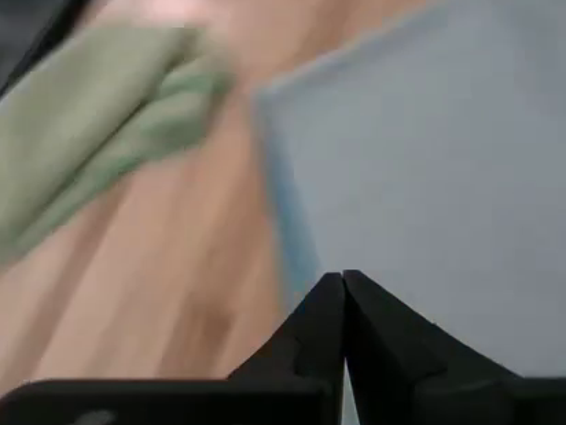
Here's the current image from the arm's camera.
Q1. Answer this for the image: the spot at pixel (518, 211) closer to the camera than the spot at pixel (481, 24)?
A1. Yes.

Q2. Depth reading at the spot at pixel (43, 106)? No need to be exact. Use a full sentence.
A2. The spot at pixel (43, 106) sits 14 inches from the camera.

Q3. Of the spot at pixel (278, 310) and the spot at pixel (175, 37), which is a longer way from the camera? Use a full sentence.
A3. Given the spot at pixel (278, 310) and the spot at pixel (175, 37), the farther one from the lens is the spot at pixel (175, 37).

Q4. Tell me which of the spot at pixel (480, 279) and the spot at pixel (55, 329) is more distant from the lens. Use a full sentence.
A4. Of the spot at pixel (480, 279) and the spot at pixel (55, 329), the one with the larger depth is the spot at pixel (55, 329).

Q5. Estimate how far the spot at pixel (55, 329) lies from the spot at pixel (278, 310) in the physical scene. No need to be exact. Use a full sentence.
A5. The distance separating the spot at pixel (278, 310) and the spot at pixel (55, 329) is roughly 6 inches.

